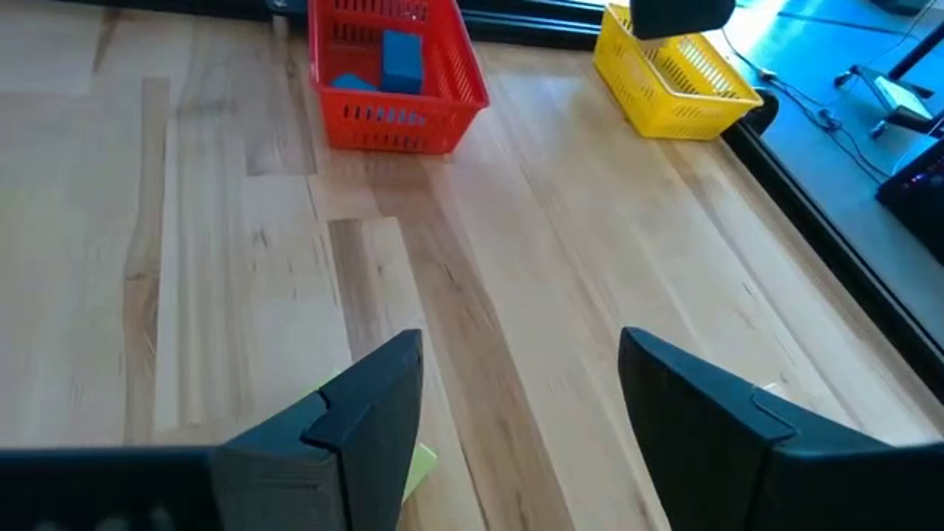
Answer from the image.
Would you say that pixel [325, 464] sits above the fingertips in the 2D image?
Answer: No.
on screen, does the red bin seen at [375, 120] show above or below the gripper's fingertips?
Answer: In the shot, the red bin seen at [375, 120] is above the gripper's fingertips.
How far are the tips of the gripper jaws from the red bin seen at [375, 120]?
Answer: Distance is 25.1 cm.
